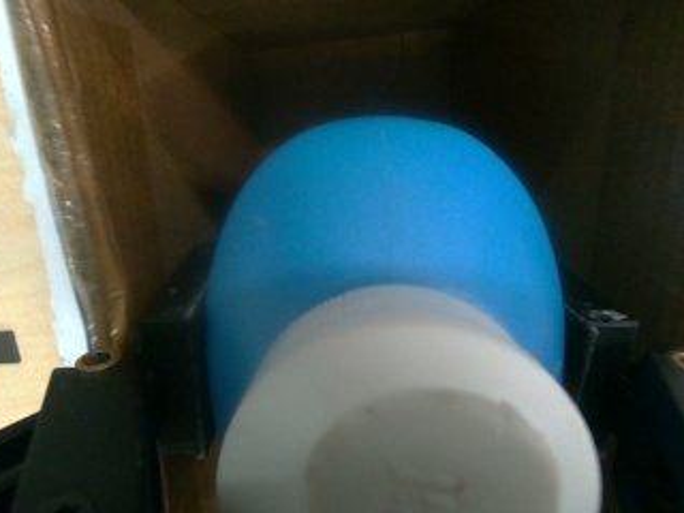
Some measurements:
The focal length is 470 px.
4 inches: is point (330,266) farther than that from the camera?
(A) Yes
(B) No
(B) No
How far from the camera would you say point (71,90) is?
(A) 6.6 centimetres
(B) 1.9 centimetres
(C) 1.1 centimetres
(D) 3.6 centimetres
(A) 6.6 centimetres
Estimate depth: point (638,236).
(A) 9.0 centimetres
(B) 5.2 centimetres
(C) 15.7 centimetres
(A) 9.0 centimetres
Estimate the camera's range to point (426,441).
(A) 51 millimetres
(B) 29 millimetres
(A) 51 millimetres
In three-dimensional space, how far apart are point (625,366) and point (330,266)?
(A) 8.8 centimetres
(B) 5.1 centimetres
(B) 5.1 centimetres
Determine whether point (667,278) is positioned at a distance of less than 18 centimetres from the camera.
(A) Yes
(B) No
(A) Yes
